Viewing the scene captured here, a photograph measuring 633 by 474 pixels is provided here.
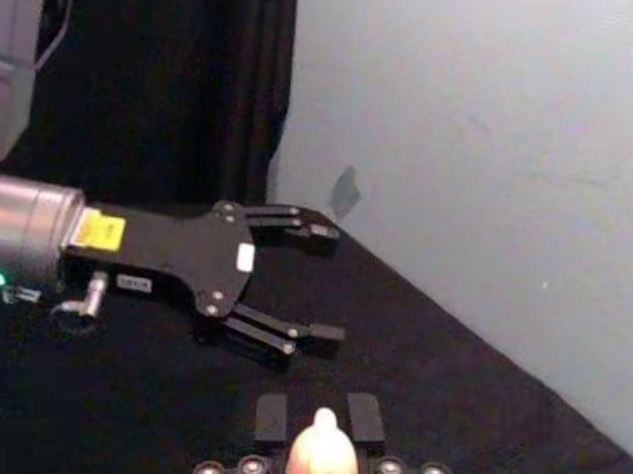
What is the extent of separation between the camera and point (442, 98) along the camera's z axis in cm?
64.2

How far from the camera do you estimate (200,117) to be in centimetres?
99.5

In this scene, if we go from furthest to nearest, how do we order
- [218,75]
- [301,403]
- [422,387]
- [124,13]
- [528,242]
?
1. [218,75]
2. [124,13]
3. [528,242]
4. [422,387]
5. [301,403]

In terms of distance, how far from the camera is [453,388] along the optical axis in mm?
505

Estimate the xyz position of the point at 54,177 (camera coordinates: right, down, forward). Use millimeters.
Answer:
(-392, -89, 933)

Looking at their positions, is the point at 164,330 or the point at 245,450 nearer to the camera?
the point at 245,450

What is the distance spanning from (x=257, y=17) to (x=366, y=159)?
303mm

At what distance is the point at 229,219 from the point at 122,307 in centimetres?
22.1

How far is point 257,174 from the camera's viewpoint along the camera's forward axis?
1.004 m

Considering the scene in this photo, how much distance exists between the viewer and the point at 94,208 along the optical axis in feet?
1.130

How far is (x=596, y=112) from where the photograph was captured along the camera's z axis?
483 millimetres

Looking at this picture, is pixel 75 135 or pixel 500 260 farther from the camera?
pixel 75 135

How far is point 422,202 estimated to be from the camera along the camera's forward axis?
678 mm

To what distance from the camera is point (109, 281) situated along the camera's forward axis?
32.9 centimetres

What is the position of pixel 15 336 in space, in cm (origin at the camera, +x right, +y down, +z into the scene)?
(-22.6, 7.5, 47.2)

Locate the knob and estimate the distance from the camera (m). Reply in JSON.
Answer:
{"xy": [322, 469], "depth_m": 0.131}

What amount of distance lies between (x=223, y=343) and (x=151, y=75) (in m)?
0.706

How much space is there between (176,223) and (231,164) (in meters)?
0.642
